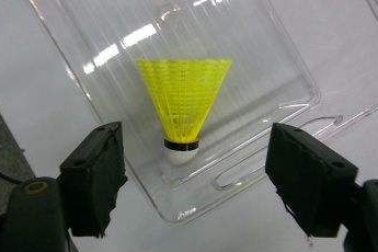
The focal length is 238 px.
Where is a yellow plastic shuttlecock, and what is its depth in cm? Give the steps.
Pixel: (185, 101)
Opposite edges: (184, 59), (184, 161)
Apparent size = 161 − 59 = 102 px
Actual size ≈ 7.3 cm
Depth = focal length × actual size / apparent size = 238 × 7.3 / 102 = 17.0 cm
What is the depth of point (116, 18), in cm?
19.2
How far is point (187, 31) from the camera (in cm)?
19.3
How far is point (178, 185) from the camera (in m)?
0.198
